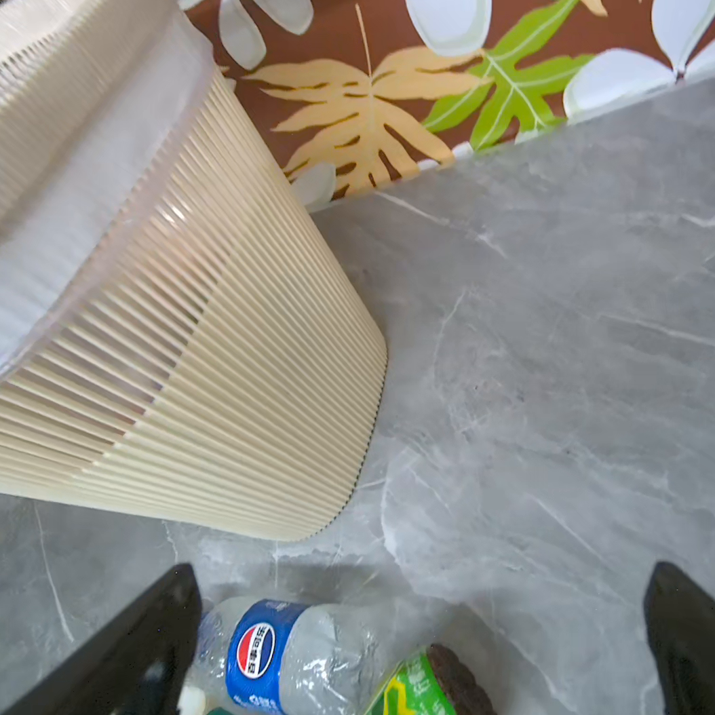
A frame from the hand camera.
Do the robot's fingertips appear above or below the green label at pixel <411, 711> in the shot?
The robot's fingertips appear above the green label at pixel <411, 711> in the shot.

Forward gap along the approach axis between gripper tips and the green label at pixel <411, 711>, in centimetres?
6.2 cm along the approach axis.

